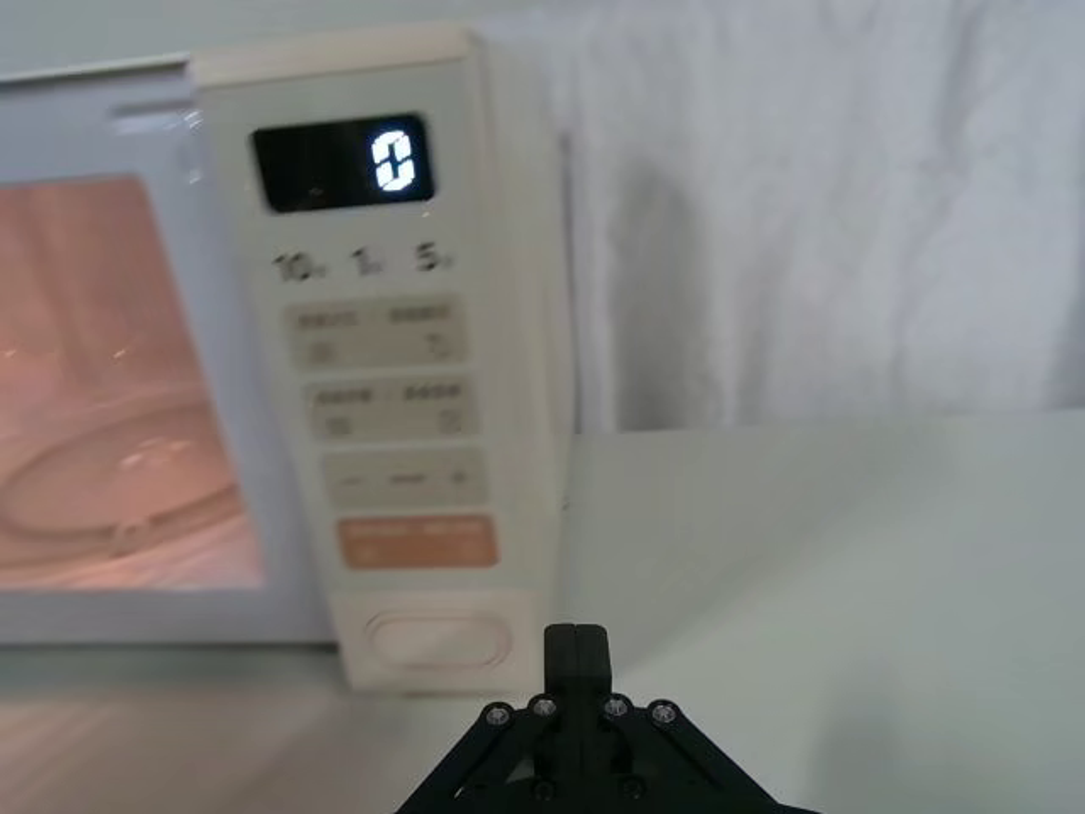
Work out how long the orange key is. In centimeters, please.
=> 5.8
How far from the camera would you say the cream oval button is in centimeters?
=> 26.3
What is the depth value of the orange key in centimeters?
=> 24.4
